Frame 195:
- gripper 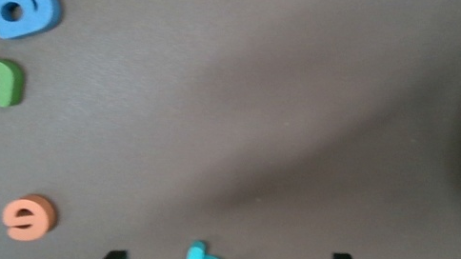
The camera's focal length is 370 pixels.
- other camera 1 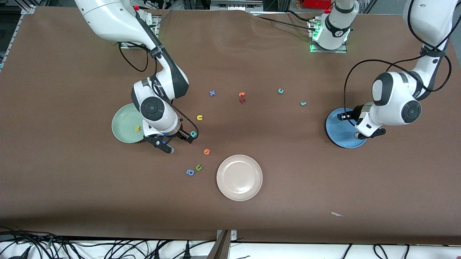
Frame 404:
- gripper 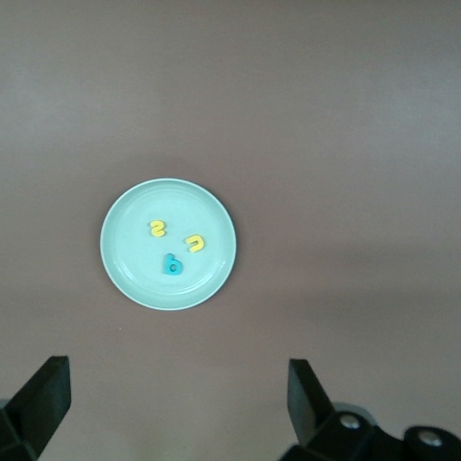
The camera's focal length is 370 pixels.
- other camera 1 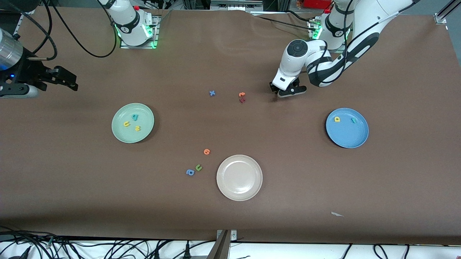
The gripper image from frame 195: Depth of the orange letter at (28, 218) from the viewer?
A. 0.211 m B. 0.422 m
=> A.
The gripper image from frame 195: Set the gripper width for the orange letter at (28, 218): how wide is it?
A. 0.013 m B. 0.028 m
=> B.
